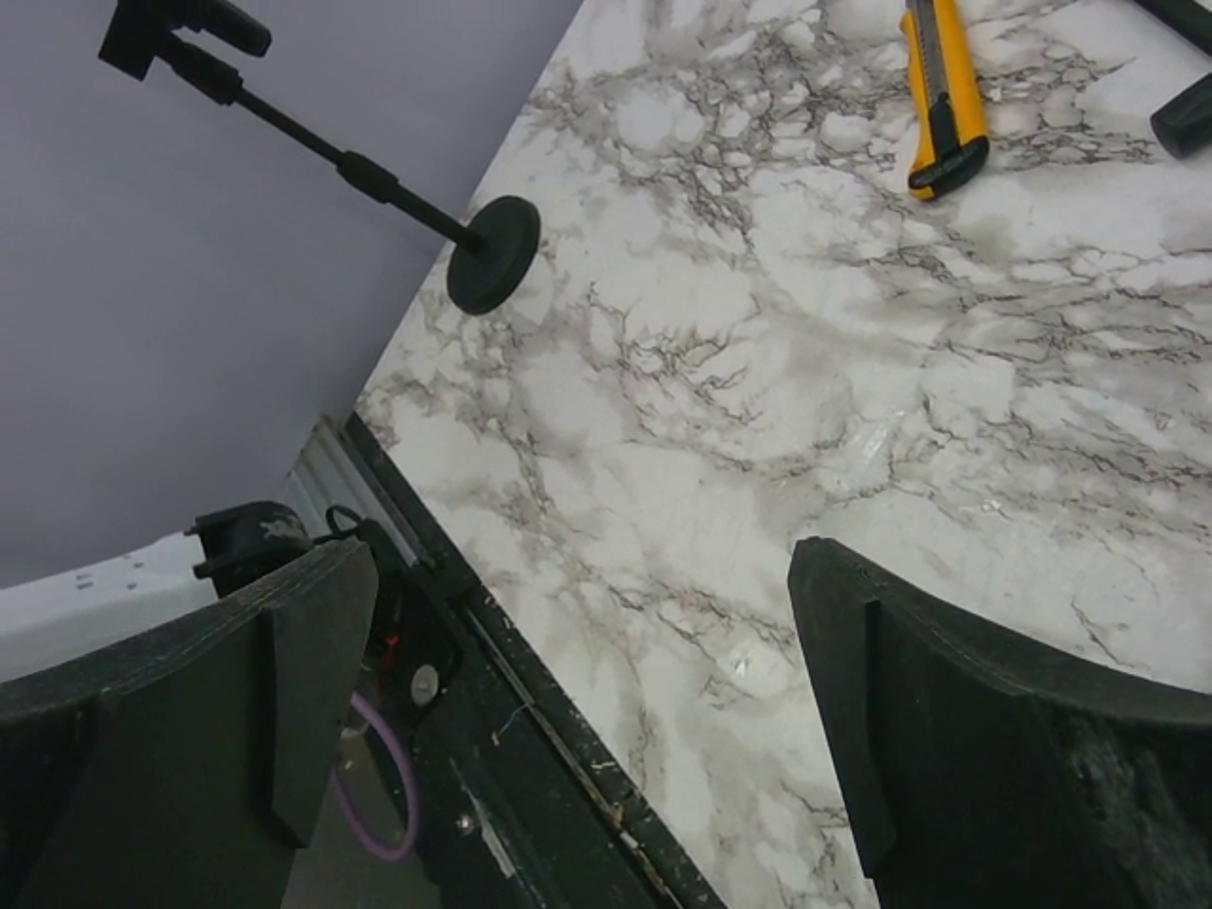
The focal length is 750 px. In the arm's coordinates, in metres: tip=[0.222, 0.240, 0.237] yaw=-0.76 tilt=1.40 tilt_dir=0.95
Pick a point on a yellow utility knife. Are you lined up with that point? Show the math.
Yellow utility knife: at (953, 146)
Going straight down, the gripper lands at: (957, 695)
Offset right in the picture ≈ 0.063 m
Offset up in the picture ≈ 0.247 m
Picture right, in the arm's axes = (cos(yaw), sin(yaw)) = (cos(-0.76), sin(-0.76)) = (0.725, -0.689)
Picture up, in the arm's axes = (-sin(yaw), cos(yaw)) = (0.689, 0.725)
Move = offset right * picture right + offset up * picture up = 0.063 * (0.725, -0.689) + 0.247 * (0.689, 0.725) = (0.216, 0.136) m
Target = tip + move = (0.222, 0.240) + (0.216, 0.136) = (0.438, 0.376) m
Length of the move = sqrt(0.216^2 + 0.136^2) = 0.255 m
Lined up (within 0.02 m)? 0.255 >= 0.02, so no
